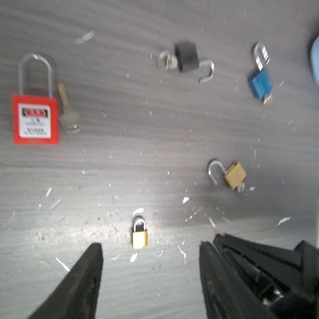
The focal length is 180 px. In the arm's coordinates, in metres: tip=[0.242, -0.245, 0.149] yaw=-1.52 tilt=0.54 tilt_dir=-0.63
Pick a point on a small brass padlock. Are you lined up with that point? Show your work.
Small brass padlock: at (139, 236)
Going straight down, the gripper lands at: (107, 189)
Offset right in the picture ≈ 0.040 m
Offset up in the picture ≈ -0.061 m
Picture right, in the arm's axes = (cos(yaw), sin(yaw)) = (cos(-1.52), sin(-1.52)) = (0.051, -0.999)
Picture up, in the arm's axes = (-sin(yaw), cos(yaw)) = (0.999, 0.051)
Move = offset right · picture right + offset up · picture up = 0.040 · (0.051, -0.999) + (-0.061) · (0.999, 0.051) = (-0.059, -0.043) m
Goal = tip + move = (0.242, -0.245) + (-0.059, -0.043) = (0.183, -0.288) m
Distance to move = √((-0.059)² + (-0.043)²) = 0.073 m
Lined up (within 0.02 m)? 0.073 ≥ 0.02, so no
